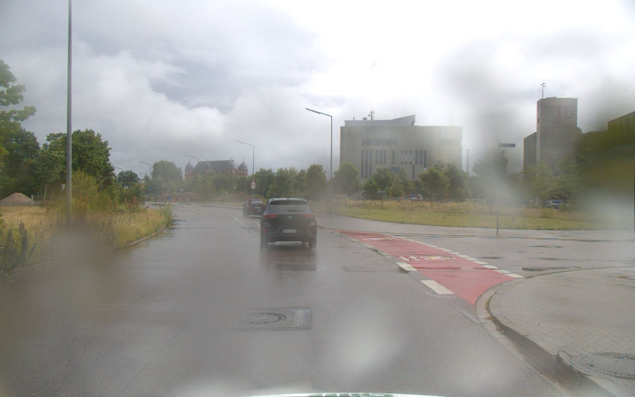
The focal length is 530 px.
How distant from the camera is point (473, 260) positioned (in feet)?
43.6

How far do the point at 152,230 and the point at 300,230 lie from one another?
429 inches

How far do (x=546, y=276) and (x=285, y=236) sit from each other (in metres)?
7.68

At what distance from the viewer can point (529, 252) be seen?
15327mm

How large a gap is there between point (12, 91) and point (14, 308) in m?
9.90

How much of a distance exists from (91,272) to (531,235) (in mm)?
17702

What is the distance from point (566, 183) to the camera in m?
55.8

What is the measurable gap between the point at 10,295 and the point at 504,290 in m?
8.95

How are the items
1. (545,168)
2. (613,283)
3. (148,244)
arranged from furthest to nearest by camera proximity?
(545,168) → (148,244) → (613,283)

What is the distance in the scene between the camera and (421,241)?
19.2 meters

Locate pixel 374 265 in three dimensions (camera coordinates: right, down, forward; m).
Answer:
(1.21, 1.57, 12.45)

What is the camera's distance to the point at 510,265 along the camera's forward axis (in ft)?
41.2

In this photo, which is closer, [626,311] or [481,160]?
[626,311]

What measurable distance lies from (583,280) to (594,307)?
9.68 ft

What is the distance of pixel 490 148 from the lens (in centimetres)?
4870

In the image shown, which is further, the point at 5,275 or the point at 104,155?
the point at 104,155

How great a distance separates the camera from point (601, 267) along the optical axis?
1228 centimetres

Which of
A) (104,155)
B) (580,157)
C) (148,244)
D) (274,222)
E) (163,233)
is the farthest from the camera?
(104,155)

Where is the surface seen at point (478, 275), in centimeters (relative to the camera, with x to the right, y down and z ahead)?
(313, 154, 1074)

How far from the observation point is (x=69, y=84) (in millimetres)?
16051

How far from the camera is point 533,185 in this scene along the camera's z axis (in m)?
67.8

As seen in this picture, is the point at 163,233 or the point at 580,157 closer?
the point at 163,233

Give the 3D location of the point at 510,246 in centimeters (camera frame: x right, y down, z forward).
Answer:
(598, 157, 1704)
